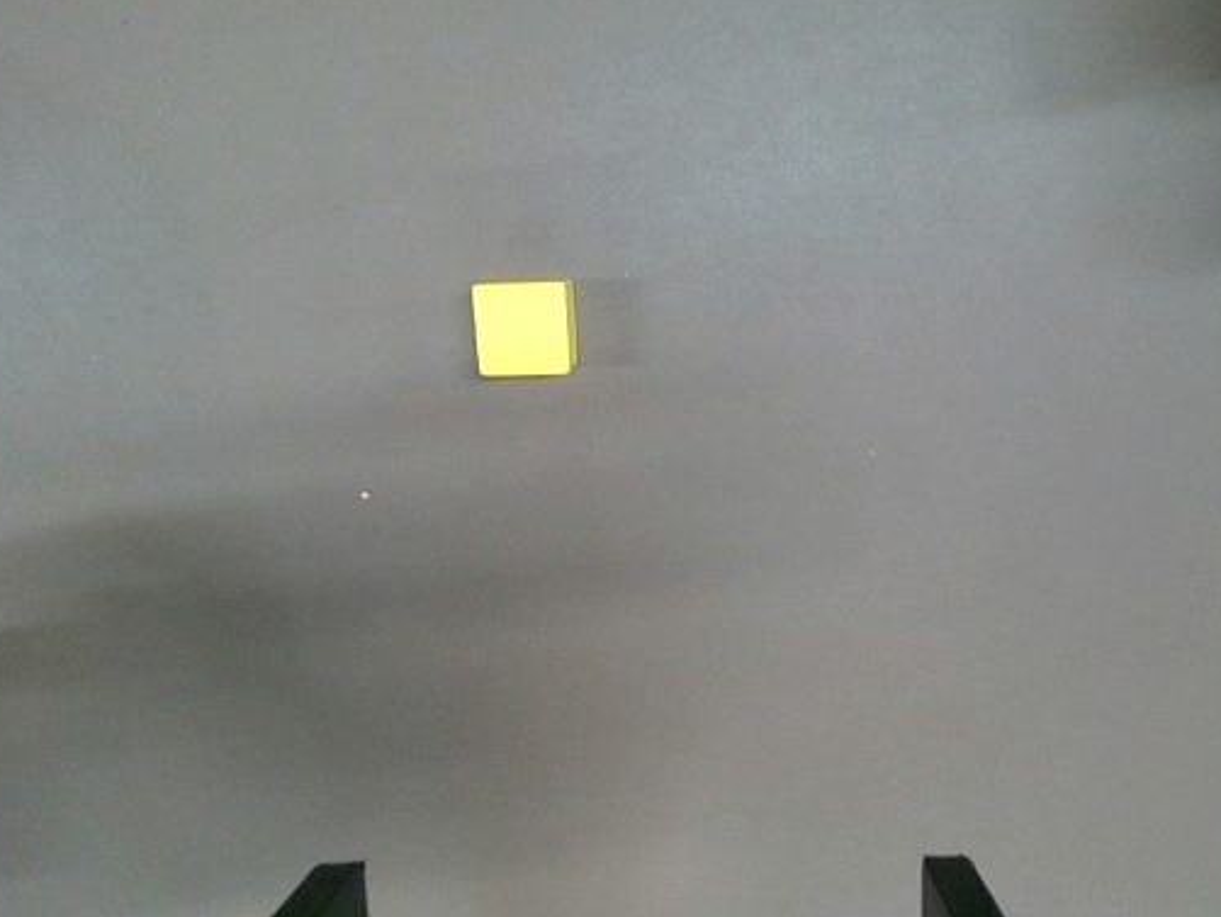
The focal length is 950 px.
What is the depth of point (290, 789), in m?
0.631
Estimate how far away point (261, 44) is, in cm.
50.4
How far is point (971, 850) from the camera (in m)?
0.662
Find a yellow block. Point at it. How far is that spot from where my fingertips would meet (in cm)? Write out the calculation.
Where the fingertips would meet: at (646, 876), depth ≈ 16.4 cm
Yellow block: at (526, 324), depth ≈ 49.8 cm
Forward = object depth - fingertip depth = 49.8 - 16.4 = 33.4 cm
Right of the fingertips ≈ -8.6 cm
Down from the fingertips ≈ -17.1 cm
Distance = sqrt(forward^2 + right^2 + down^2) = sqrt(33.4^2 + (-8.6)^2 + (-17.1)^2) = 38.5 cm
